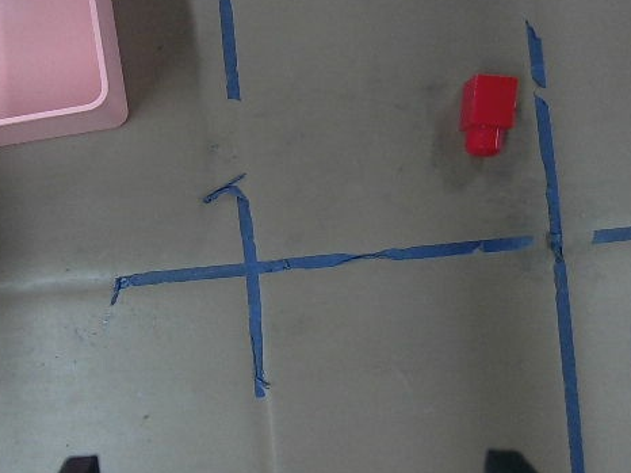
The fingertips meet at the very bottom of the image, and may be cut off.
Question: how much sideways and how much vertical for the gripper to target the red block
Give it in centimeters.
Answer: right: 16.7; up: 13.0

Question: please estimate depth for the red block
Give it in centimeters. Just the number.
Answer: 46.0

